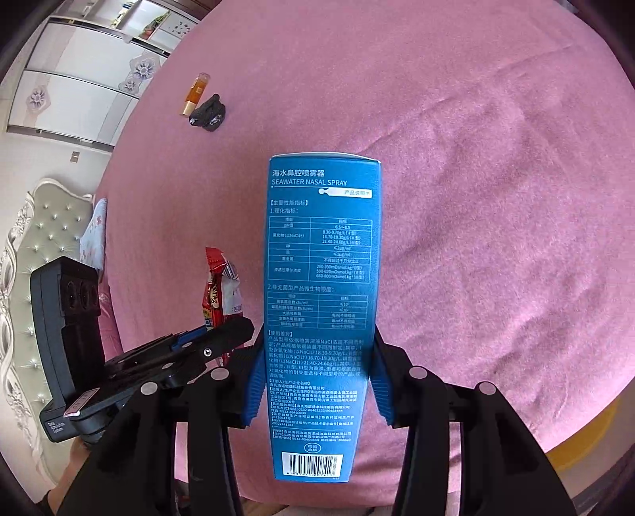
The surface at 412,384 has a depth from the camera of 7.0 centimetres.
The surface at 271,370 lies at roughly 10.2 centimetres from the camera.
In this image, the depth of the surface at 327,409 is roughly 10.1 centimetres.
